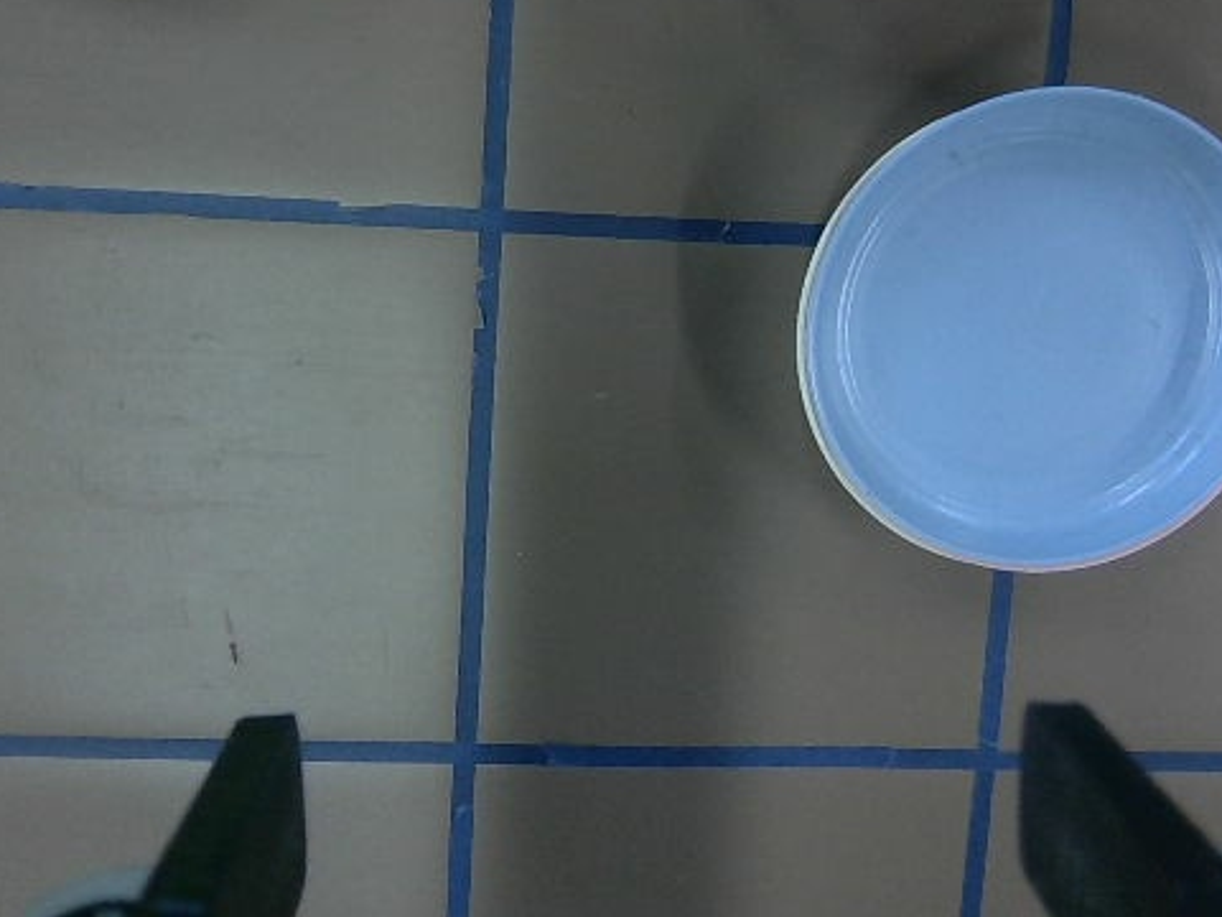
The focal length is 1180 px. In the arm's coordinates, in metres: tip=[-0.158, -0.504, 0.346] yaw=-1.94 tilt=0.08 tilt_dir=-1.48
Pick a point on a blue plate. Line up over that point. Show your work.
Blue plate: at (1050, 306)
Where the gripper would land: (537, 382)
Error right in the image ≈ 0.226 m
Error up in the image ≈ 0.028 m
Image right, in the arm's axes = (cos(yaw), sin(yaw)) = (cos(-1.94), sin(-1.94)) = (-0.361, -0.933)
Image up, in the arm's axes = (-sin(yaw), cos(yaw)) = (0.933, -0.361)
Move = error right * image right + error up * image up = 0.226 * (-0.361, -0.933) + 0.028 * (0.933, -0.361) = (-0.055, -0.221) m
Goal = tip + move = (-0.158, -0.504) + (-0.055, -0.221) = (-0.213, -0.725) m
Length of the move = sqrt((-0.055)^2 + (-0.221)^2) = 0.228 m
Lined up to begin with (within 0.02 m)? 0.228 >= 0.02, so no
